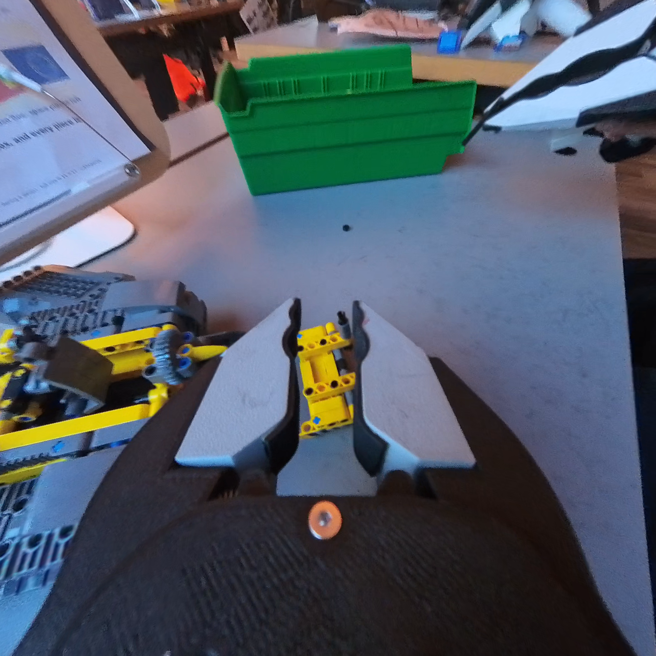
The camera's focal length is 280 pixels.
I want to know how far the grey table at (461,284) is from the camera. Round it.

I'd estimate 0.26 metres.

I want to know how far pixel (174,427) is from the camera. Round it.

I'd estimate 0.07 metres.

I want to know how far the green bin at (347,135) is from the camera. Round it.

I'd estimate 0.32 metres.

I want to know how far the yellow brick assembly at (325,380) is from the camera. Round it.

I'd estimate 0.18 metres.

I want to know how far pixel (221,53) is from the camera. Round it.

I'd estimate 3.53 metres.

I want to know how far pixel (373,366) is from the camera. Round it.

I'd estimate 0.09 metres.

